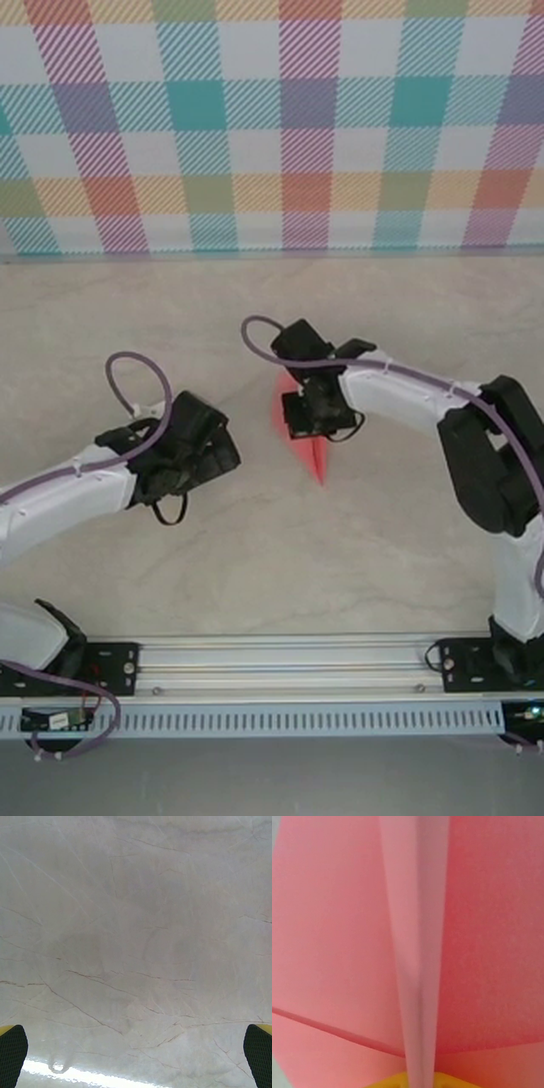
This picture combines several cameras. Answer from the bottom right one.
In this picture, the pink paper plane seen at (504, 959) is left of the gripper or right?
right
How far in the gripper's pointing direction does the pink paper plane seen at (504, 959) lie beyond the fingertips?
approx. 1.4 centimeters
